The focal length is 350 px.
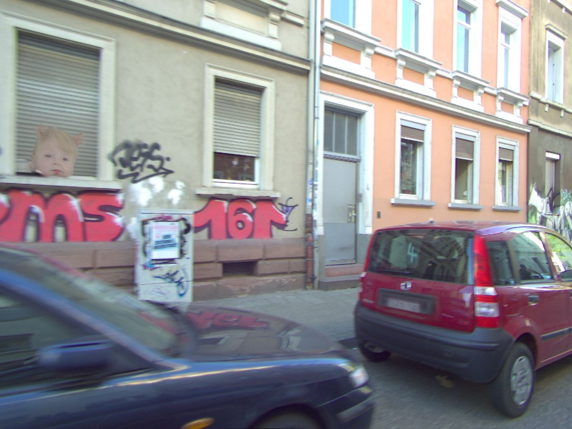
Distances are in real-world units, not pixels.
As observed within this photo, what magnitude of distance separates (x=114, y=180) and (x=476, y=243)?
4.53 metres

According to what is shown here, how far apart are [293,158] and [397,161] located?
3.07m

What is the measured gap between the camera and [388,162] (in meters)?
8.31

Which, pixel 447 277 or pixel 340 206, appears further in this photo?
pixel 340 206

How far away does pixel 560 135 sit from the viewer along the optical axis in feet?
44.3

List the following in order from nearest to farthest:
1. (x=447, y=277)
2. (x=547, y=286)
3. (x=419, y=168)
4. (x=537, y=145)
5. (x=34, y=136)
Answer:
1. (x=547, y=286)
2. (x=447, y=277)
3. (x=34, y=136)
4. (x=419, y=168)
5. (x=537, y=145)

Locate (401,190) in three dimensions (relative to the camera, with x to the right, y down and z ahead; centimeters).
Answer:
(298, -59, 933)

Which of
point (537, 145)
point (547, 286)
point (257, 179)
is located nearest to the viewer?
point (547, 286)

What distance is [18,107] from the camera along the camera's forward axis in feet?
14.7

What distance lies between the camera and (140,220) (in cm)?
475

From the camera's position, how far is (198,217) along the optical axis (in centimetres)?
574

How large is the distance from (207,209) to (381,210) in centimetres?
425

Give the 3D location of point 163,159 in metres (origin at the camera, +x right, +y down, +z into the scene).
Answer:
(-1.91, -0.83, 5.39)

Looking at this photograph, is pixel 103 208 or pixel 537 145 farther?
pixel 537 145

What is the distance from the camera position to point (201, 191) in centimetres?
566

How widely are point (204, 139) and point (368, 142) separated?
383cm

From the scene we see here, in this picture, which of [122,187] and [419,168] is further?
[419,168]

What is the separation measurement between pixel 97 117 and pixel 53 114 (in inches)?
21.4

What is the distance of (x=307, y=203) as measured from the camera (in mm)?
6902

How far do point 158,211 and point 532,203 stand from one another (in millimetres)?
12292

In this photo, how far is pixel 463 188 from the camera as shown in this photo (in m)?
10.5

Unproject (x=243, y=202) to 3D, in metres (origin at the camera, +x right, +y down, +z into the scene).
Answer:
(-0.76, -0.21, 6.24)

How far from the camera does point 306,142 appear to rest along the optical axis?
6.88 metres
